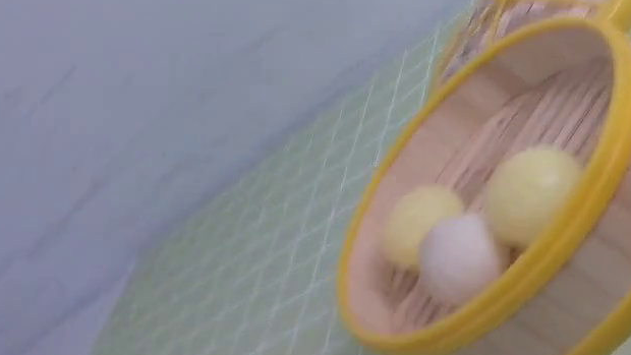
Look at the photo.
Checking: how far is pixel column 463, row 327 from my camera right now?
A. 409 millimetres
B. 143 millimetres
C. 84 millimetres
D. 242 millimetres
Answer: A
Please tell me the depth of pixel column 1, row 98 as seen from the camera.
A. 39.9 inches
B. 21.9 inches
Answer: A
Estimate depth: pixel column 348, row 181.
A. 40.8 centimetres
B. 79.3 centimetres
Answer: B
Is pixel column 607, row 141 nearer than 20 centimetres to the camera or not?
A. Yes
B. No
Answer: B
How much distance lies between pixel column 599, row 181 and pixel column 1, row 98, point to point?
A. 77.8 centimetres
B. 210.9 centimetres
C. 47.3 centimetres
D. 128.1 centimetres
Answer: A
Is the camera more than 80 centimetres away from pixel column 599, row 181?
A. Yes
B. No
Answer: B
